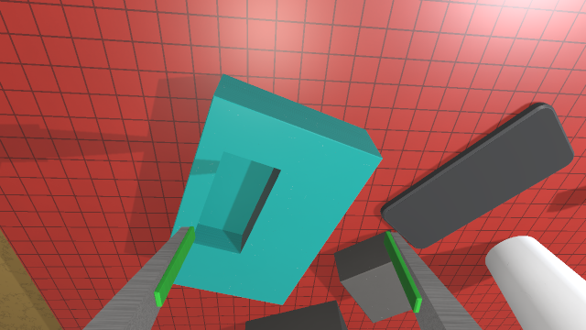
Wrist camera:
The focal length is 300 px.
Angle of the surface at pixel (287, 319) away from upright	0 deg
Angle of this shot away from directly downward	33 deg
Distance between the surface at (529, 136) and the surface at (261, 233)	8 in
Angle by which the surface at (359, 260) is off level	90 deg
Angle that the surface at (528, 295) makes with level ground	84 deg
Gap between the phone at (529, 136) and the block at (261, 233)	2 in
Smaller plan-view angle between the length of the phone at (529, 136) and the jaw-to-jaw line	45 deg
